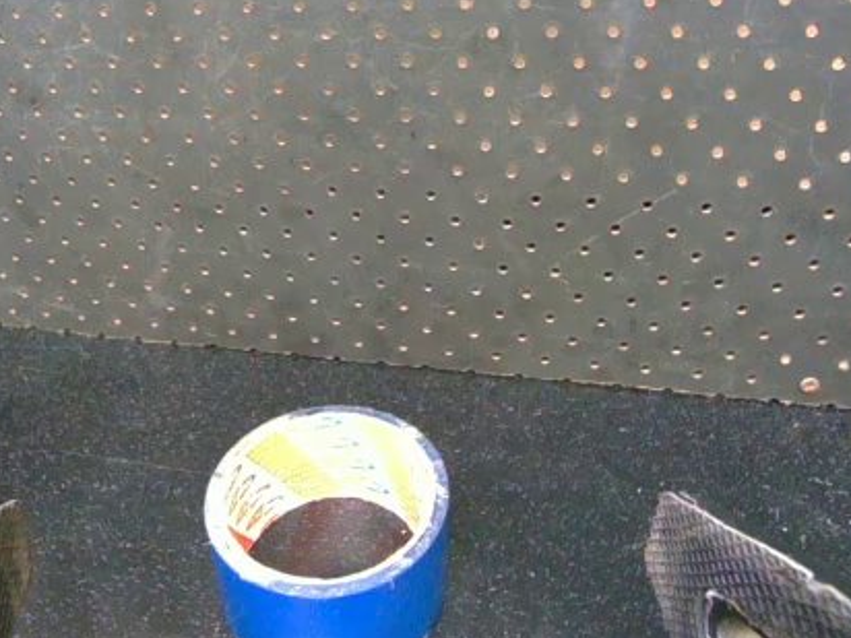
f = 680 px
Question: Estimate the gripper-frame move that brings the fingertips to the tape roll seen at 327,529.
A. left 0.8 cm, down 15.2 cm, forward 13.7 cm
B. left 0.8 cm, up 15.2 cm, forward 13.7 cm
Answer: A

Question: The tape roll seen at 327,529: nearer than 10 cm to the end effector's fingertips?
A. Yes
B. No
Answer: B

